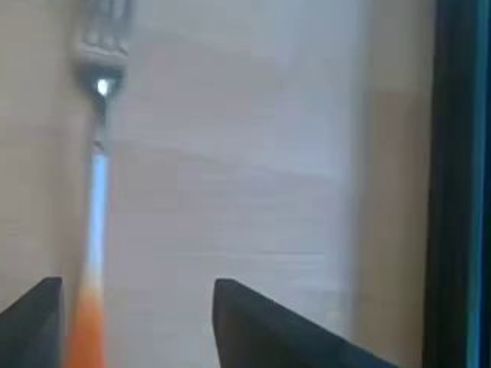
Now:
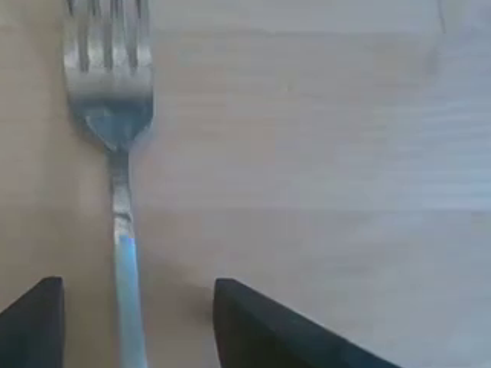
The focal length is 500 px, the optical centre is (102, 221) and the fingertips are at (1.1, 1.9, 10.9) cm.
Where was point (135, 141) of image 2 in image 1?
[113, 96]
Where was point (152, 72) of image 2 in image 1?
[127, 56]
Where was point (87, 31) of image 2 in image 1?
[93, 17]
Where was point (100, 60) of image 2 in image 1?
[96, 40]
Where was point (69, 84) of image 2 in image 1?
[75, 50]
